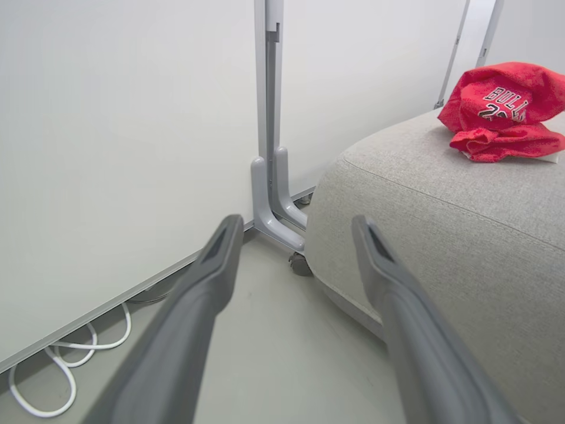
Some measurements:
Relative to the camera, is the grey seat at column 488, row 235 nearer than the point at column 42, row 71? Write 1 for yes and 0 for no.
1
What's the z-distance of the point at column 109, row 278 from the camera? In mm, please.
I'd say 511 mm.
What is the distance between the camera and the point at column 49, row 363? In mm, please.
516 mm or so.
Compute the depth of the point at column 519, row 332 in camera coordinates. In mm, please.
It's about 280 mm away.
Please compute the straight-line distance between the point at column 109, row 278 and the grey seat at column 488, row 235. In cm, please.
56.8 cm or so.
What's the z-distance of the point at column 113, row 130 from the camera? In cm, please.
Roughly 42.2 cm.
